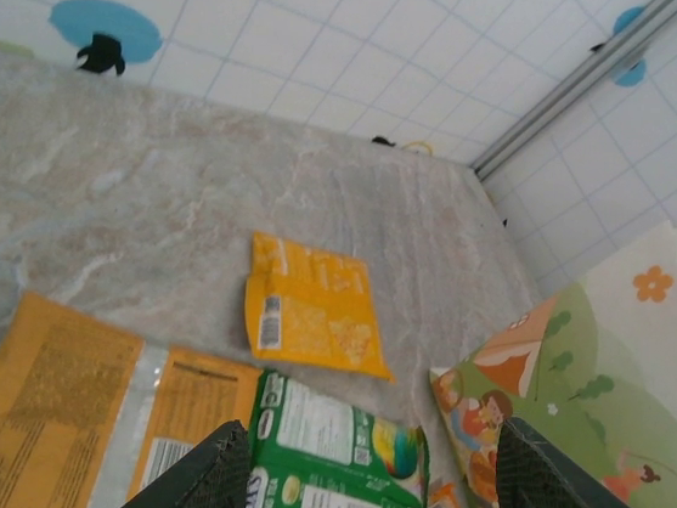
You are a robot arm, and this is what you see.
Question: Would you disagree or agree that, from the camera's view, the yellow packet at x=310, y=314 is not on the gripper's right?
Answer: agree

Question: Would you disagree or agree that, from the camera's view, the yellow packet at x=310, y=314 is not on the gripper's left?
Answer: disagree

